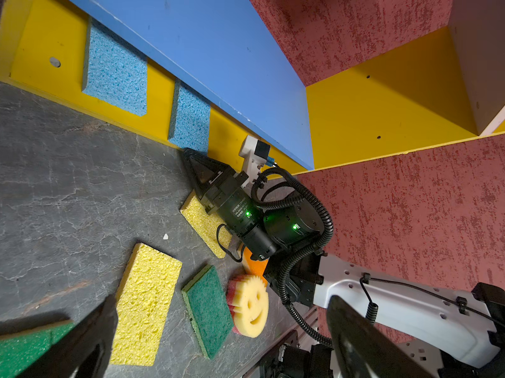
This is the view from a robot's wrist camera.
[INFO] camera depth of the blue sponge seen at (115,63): 27.0 cm
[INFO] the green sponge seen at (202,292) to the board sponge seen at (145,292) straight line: 10.1 cm
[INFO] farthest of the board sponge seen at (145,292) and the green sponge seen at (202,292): the green sponge
